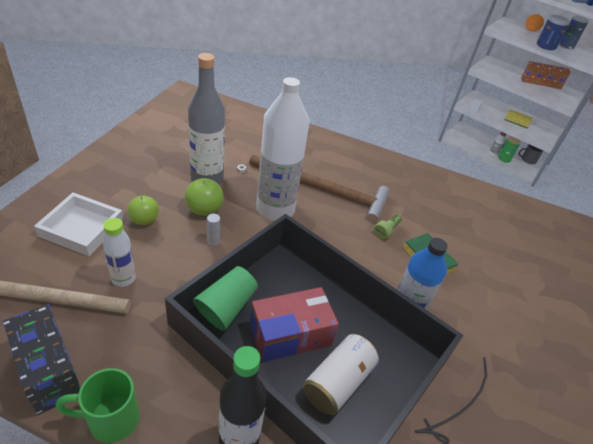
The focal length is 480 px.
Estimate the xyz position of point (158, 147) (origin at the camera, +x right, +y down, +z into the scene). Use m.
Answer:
(-0.340, -0.184, 1.195)

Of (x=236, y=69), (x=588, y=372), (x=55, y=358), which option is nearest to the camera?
(x=55, y=358)

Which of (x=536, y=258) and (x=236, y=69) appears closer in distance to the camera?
(x=536, y=258)

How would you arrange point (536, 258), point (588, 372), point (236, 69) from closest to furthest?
1. point (588, 372)
2. point (536, 258)
3. point (236, 69)

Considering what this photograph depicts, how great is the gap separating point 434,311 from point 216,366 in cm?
42.6

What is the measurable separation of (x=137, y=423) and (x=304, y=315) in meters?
0.299

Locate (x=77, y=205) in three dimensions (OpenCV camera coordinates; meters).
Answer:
(-0.459, -0.035, 1.013)

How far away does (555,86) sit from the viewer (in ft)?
7.317

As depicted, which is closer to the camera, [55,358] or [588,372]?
[55,358]

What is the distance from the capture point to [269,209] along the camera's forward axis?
1039 millimetres

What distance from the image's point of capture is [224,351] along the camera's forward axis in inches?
28.84

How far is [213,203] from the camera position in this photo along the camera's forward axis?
1.003m

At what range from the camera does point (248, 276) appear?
0.835 meters

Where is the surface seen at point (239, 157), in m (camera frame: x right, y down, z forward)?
(-0.143, -0.160, 1.204)

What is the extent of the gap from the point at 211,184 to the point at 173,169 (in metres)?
0.183

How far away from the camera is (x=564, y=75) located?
7.177 feet

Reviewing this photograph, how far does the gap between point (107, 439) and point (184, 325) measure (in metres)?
0.194

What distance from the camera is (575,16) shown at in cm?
202.8

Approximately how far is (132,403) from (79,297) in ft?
0.819

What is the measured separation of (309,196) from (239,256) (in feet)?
0.986

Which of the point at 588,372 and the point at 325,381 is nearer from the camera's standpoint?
the point at 325,381

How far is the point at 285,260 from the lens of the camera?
38.42 inches

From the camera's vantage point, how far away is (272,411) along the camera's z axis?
72.2 cm
